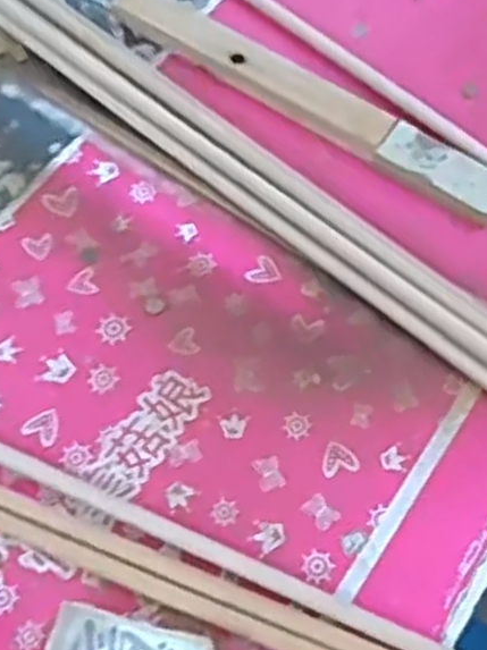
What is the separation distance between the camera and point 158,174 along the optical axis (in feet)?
1.860

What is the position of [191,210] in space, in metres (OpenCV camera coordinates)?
(-0.031, -0.070, 0.554)

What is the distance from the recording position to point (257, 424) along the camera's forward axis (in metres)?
0.488

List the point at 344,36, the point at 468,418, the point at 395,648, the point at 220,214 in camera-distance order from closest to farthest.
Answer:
the point at 395,648, the point at 468,418, the point at 220,214, the point at 344,36

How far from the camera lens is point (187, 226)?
54.8 centimetres

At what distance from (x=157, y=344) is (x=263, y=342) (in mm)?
61

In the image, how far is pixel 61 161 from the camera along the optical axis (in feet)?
1.892

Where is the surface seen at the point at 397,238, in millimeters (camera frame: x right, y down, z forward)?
(97, -54, 549)

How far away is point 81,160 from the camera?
22.64 inches

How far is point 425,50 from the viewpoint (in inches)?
23.51

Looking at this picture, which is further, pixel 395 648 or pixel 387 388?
pixel 387 388

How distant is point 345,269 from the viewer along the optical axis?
0.521 m

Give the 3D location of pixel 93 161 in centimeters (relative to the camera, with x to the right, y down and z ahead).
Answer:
(-9.3, -10.2, 57.4)

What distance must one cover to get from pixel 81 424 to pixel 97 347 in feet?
0.154

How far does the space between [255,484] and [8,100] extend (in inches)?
12.11

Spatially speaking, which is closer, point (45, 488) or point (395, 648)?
point (395, 648)

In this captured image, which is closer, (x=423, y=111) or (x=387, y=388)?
(x=387, y=388)

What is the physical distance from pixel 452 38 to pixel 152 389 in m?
0.317

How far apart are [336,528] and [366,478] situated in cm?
3.2

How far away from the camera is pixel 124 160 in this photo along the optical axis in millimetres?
573

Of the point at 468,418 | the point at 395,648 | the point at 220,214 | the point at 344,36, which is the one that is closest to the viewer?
the point at 395,648

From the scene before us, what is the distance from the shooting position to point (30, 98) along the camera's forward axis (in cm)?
60.0

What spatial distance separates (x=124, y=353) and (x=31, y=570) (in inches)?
5.00
